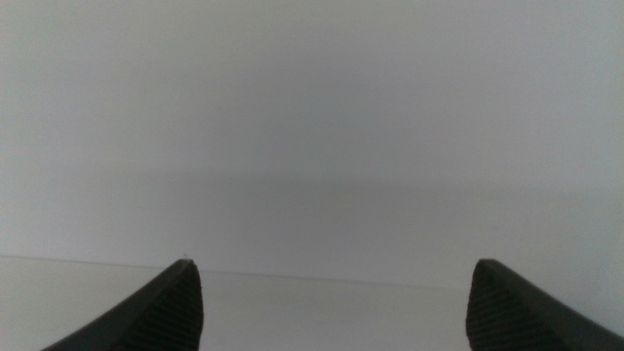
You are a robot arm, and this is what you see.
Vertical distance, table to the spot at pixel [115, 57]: 32.3cm
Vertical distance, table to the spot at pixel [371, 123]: 25.2cm
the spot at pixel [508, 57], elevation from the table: 34.1cm
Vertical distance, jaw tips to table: 35.7cm
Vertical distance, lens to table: 43.7cm
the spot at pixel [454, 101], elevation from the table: 28.5cm
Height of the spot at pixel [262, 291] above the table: 0.0cm
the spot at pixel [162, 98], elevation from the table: 27.1cm
